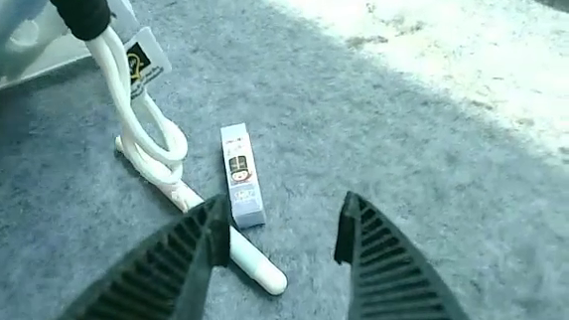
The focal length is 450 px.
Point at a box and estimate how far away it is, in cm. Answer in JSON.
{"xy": [242, 175], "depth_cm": 25.5}
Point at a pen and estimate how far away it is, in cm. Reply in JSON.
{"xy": [246, 258], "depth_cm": 23.0}
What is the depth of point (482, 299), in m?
0.210
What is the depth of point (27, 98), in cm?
34.6
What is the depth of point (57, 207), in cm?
27.9
